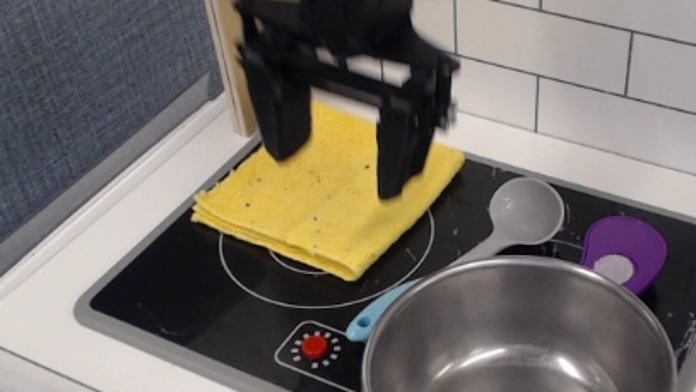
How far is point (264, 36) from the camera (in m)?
0.432
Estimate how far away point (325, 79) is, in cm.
42.9
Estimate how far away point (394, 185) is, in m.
0.433
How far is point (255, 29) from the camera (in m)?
0.437
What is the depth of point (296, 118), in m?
0.461
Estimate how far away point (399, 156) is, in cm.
42.2
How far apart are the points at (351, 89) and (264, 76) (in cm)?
3.8
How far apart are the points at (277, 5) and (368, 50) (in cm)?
5.3
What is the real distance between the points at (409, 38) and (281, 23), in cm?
5.2
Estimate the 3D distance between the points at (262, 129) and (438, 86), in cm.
8.9
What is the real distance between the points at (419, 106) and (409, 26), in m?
0.039
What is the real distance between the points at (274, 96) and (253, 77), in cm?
1.1
